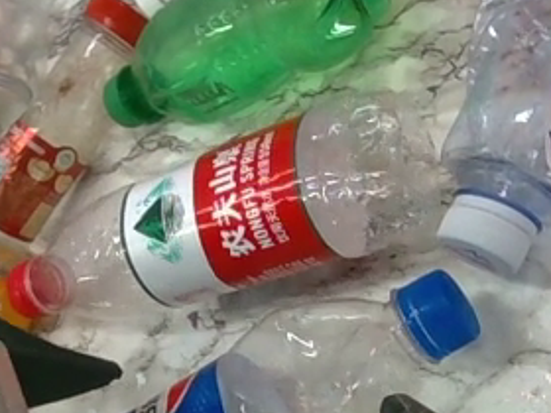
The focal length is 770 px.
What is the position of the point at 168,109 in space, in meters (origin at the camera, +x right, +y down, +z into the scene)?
(-0.054, -0.047, 0.388)

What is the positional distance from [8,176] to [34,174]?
14mm

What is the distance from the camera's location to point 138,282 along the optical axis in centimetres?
33.9

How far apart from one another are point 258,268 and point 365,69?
110 millimetres

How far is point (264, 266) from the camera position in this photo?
32.0cm

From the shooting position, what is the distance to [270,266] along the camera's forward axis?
12.58 inches

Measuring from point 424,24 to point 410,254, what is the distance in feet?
0.34

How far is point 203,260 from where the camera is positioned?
32.2 cm

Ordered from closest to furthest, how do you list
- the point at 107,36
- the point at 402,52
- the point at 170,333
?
the point at 402,52, the point at 170,333, the point at 107,36

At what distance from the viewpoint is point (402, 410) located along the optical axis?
0.13 metres

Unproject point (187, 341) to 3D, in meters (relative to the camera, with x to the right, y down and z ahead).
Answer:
(-0.045, 0.068, 0.386)

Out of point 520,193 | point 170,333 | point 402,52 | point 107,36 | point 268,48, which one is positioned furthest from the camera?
point 107,36

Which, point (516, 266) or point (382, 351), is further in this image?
point (382, 351)

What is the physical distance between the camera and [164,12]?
37.9 centimetres

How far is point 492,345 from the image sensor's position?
305 millimetres

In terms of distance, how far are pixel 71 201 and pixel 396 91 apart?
0.21 metres

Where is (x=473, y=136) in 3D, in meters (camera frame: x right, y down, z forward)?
(0.072, -0.025, 0.298)

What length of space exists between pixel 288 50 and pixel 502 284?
12.9 cm

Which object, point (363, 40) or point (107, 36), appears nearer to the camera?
point (363, 40)

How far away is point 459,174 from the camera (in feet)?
0.99

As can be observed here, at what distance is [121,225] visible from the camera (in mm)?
346

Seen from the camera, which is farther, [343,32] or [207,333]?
[207,333]

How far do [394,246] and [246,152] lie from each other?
76mm
